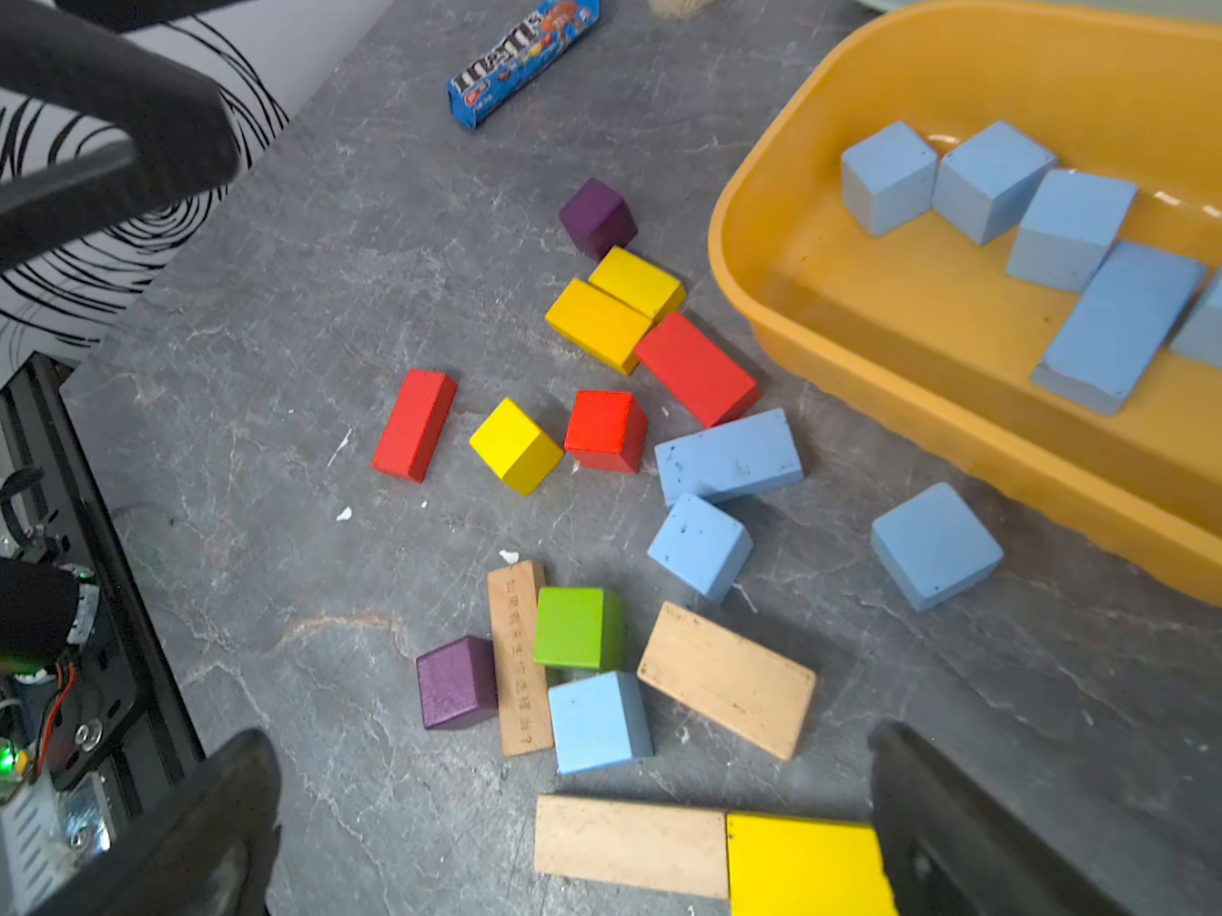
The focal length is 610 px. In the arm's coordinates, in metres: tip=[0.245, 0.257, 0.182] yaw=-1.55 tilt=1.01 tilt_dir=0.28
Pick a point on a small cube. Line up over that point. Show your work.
Small cube: at (700, 546)
Going straight down, the gripper lands at: (740, 761)
Gap right in the image ~ -0.004 m
Gap up in the image ~ 0.070 m
Image right, in the arm's axes = (cos(yaw), sin(yaw)) = (cos(-1.55), sin(-1.55)) = (0.021, -1.000)
Image up, in the arm's axes = (-sin(yaw), cos(yaw)) = (1.000, 0.021)
Move = gap right * image right + gap up * image up = -0.004 * (0.021, -1.000) + 0.070 * (1.000, 0.021) = (0.070, 0.005) m
Goal = tip + move = (0.245, 0.257) + (0.070, 0.005) = (0.315, 0.262) m
Length of the move = sqrt(0.070**2 + 0.005**2) = 0.070 m
Lined up before moving (within 0.02 m)? 0.070 >= 0.02, so no
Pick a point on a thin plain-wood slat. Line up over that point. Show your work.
Thin plain-wood slat: at (521, 658)
Going straight down, the gripper lands at: (740, 761)
Gap right in the image ~ -0.089 m
Gap up in the image ~ 0.036 m
Image right, in the arm's axes = (cos(yaw), sin(yaw)) = (cos(-1.55), sin(-1.55)) = (0.021, -1.000)
Image up, in the arm's axes = (-sin(yaw), cos(yaw)) = (1.000, 0.021)
Move = gap right * image right + gap up * image up = -0.089 * (0.021, -1.000) + 0.036 * (1.000, 0.021) = (0.034, 0.090) m
Goal = tip + move = (0.245, 0.257) + (0.034, 0.090) = (0.279, 0.347) m
Length of the move = sqrt(0.034**2 + 0.090**2) = 0.096 m
Lined up before moving (within 0.02 m)? 0.096 >= 0.02, so no
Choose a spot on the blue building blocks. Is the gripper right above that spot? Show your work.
Blue building blocks: at (986, 180)
Going straight down, the gripper lands at: (740, 761)
Gap right in the image ~ 0.130 m
Gap up in the image ~ 0.199 m
Image right, in the arm's axes = (cos(yaw), sin(yaw)) = (cos(-1.55), sin(-1.55)) = (0.021, -1.000)
Image up, in the arm's axes = (-sin(yaw), cos(yaw)) = (1.000, 0.021)
Move = gap right * image right + gap up * image up = 0.130 * (0.021, -1.000) + 0.199 * (1.000, 0.021) = (0.202, -0.126) m
Goal = tip + move = (0.245, 0.257) + (0.202, -0.126) = (0.447, 0.131) m
Length of the move = sqrt(0.202**2 + (-0.126)**2) = 0.238 m
Lined up (within 0.02 m)? 0.238 >= 0.02, so no
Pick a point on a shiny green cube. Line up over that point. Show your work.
Shiny green cube: at (576, 625)
Going straight down, the gripper lands at: (740, 761)
Gap right in the image ~ -0.057 m
Gap up in the image ~ 0.045 m
Image right, in the arm's axes = (cos(yaw), sin(yaw)) = (cos(-1.55), sin(-1.55)) = (0.021, -1.000)
Image up, in the arm's axes = (-sin(yaw), cos(yaw)) = (1.000, 0.021)
Move = gap right * image right + gap up * image up = -0.057 * (0.021, -1.000) + 0.045 * (1.000, 0.021) = (0.044, 0.058) m
Goal = tip + move = (0.245, 0.257) + (0.044, 0.058) = (0.289, 0.315) m
Length of the move = sqrt(0.044**2 + 0.058**2) = 0.073 m
Lined up before moving (within 0.02 m)? 0.073 >= 0.02, so no
